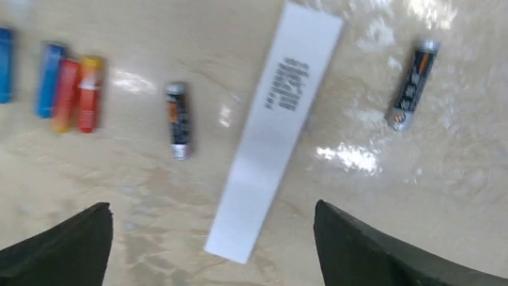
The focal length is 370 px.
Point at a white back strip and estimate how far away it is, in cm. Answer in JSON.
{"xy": [308, 33], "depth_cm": 17.4}
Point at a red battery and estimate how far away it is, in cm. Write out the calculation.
Location: (91, 65)
Edges: (87, 132), (92, 57)
Apparent size = sqrt((92 - 87)^2 + (132 - 57)^2) = 75 px
True size: about 4.2 cm
Distance from the camera = focal length * true size / apparent size = 370 * 4.2 / 75 = 20.7 cm
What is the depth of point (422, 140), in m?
0.189
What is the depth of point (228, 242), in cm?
23.2
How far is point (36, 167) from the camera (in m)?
0.237
